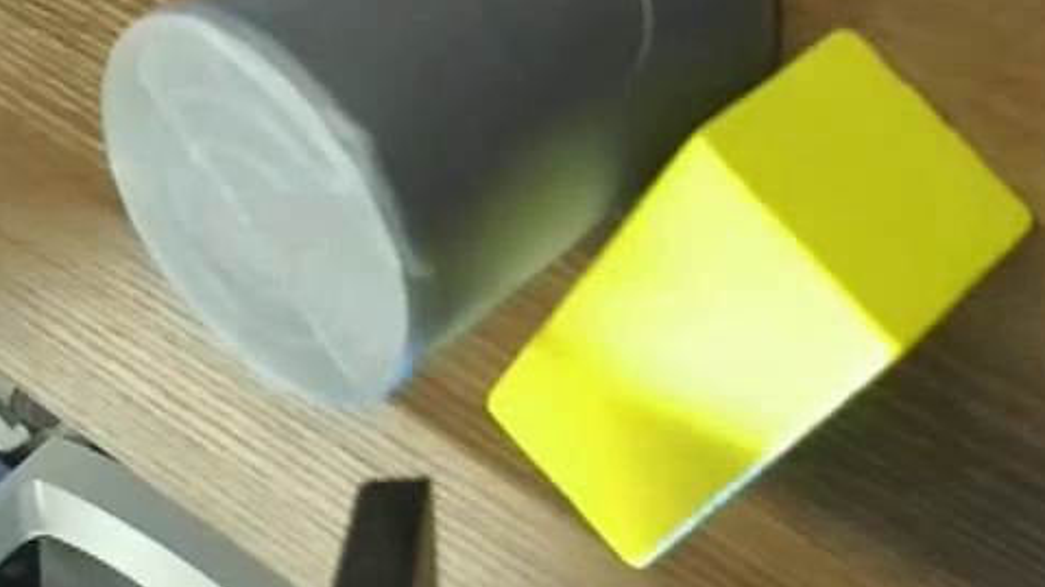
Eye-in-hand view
gripper opening for the yellow block near (751,295) (meters) ... 0.03
depth at the grey cylinder near (522,55) (meters) ... 0.15
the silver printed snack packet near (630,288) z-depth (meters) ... No silver printed snack packet in view.
